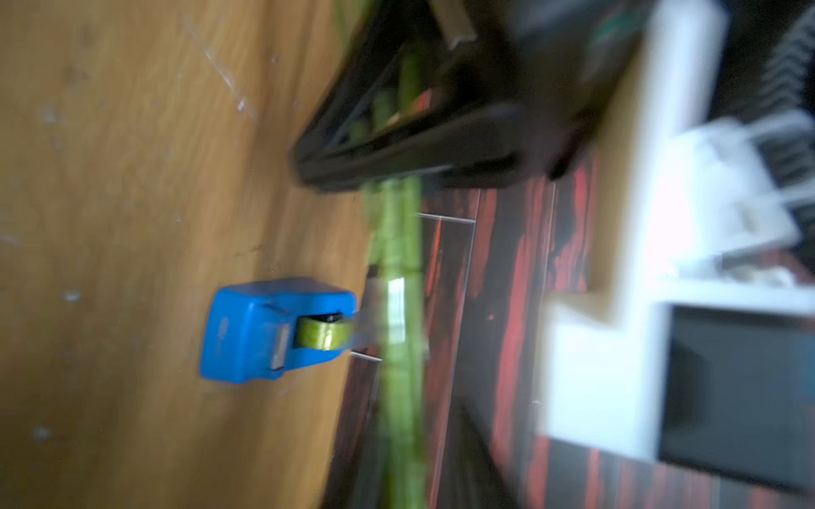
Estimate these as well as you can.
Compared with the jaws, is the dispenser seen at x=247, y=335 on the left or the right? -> left
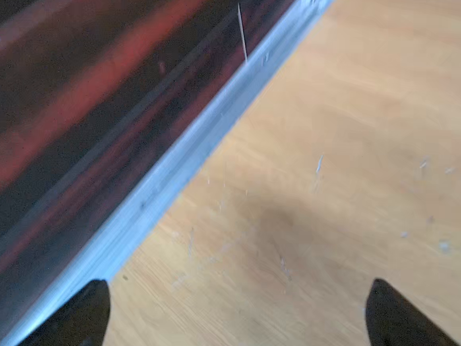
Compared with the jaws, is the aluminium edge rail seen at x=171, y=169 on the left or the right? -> left
